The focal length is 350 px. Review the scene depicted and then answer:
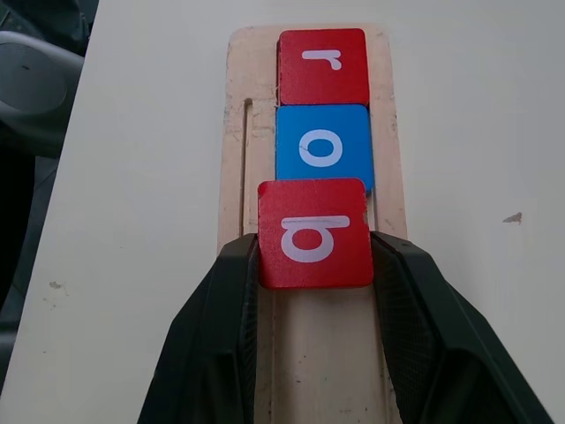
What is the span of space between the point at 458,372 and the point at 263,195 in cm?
6.2

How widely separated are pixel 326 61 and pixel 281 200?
2.25 inches

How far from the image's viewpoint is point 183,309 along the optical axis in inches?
2.70

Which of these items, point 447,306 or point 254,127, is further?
point 254,127

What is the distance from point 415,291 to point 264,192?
0.158 feet

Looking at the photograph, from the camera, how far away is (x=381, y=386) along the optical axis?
3.86 inches

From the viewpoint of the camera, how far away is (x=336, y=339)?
102mm

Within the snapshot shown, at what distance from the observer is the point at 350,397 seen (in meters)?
0.098

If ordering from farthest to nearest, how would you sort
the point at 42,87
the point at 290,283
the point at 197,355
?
the point at 42,87
the point at 290,283
the point at 197,355

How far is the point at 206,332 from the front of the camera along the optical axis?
63mm

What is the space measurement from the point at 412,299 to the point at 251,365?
0.115 feet

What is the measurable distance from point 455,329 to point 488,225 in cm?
7.6

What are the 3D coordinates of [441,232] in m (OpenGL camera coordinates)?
(0.057, -0.007, -0.120)

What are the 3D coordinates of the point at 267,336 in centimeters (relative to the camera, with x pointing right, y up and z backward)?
(-0.3, -3.7, -10.3)

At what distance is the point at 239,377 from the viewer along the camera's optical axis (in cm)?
6.3

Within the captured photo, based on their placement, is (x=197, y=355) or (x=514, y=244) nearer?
(x=197, y=355)

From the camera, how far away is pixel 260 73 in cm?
13.0

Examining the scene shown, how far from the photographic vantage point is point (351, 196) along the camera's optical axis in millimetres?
97

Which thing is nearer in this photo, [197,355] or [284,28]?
[197,355]

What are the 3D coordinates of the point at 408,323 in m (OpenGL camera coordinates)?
(0.026, -0.023, -0.070)

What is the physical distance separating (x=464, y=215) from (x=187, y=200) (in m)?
0.099

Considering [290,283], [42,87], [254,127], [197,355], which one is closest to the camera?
[197,355]

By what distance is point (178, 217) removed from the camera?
0.416 feet
